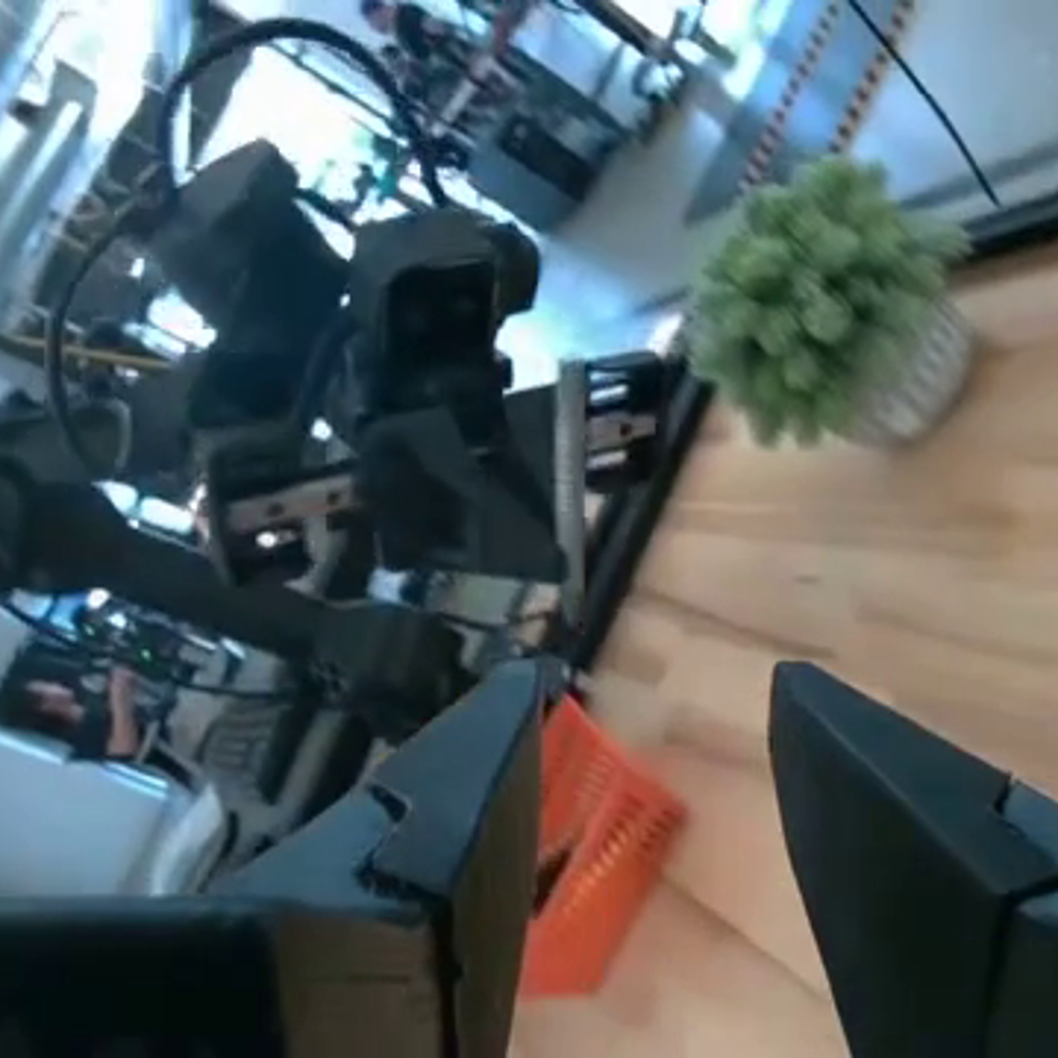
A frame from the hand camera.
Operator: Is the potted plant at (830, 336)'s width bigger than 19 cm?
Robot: No.
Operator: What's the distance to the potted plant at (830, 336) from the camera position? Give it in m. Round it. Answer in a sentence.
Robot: The distance between the lens and the potted plant at (830, 336) is 0.45 m.
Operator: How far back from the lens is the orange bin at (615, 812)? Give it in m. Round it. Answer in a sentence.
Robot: Seen from the camera, the orange bin at (615, 812) lies at a depth of 0.53 m.
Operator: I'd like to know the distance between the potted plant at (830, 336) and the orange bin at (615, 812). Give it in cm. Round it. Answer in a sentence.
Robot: Taking depth into account, the potted plant at (830, 336) and the orange bin at (615, 812) are 28 cm apart.
